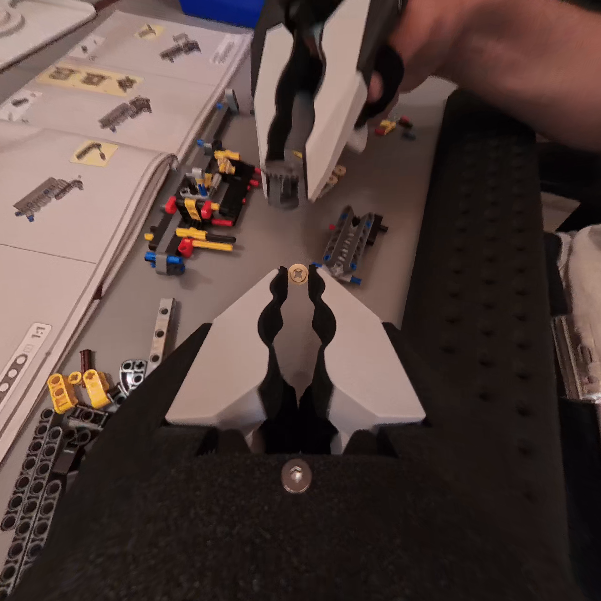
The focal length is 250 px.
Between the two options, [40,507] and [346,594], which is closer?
[346,594]

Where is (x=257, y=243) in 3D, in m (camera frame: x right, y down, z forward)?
(-0.036, -0.047, 0.210)

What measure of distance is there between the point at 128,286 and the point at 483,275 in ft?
0.86

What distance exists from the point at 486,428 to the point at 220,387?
0.15 meters

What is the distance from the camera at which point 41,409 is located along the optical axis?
150 millimetres

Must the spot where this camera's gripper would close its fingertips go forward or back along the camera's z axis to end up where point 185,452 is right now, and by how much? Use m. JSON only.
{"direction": "back", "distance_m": 0.096}

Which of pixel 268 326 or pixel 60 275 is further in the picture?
pixel 60 275

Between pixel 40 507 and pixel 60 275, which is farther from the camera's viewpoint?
pixel 60 275

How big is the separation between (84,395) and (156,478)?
0.14m

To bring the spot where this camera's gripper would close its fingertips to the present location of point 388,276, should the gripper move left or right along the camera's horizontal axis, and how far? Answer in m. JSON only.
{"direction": "right", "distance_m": 0.072}

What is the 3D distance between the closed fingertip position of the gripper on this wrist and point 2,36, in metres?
0.49

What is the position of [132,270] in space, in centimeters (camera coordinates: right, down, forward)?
(-12.8, -2.3, 19.2)

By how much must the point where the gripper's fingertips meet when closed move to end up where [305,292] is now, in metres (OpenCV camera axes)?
(0.004, 0.008, 0.042)

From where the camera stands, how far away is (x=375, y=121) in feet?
0.75

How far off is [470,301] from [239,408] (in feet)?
0.58

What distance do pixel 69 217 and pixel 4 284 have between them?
2.45 inches

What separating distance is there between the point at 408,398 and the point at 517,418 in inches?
5.14

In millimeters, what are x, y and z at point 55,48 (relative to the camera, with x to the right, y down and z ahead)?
(-296, -304, 305)

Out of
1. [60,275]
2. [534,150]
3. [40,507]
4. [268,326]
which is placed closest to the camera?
[268,326]

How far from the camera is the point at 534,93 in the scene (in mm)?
242

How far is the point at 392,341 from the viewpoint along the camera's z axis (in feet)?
0.29

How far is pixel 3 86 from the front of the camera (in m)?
0.27

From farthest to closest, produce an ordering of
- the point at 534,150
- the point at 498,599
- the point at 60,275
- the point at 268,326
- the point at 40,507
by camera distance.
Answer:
the point at 534,150 → the point at 60,275 → the point at 40,507 → the point at 268,326 → the point at 498,599

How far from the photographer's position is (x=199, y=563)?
3.9 centimetres

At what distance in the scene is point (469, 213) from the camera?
21.2 centimetres

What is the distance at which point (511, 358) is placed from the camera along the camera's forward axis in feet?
0.53

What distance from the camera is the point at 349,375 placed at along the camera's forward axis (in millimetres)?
76
